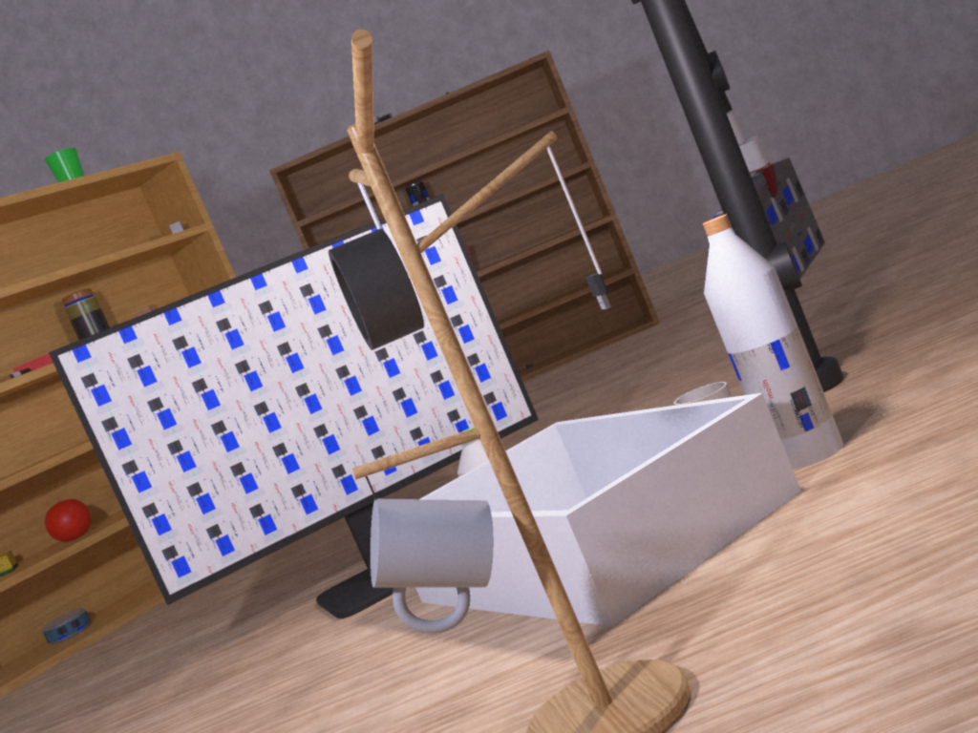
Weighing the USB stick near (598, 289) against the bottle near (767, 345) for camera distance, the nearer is the USB stick.
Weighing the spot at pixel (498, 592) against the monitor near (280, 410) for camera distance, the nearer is the spot at pixel (498, 592).
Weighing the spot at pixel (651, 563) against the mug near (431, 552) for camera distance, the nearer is the mug near (431, 552).
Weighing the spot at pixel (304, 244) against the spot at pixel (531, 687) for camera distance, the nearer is the spot at pixel (531, 687).
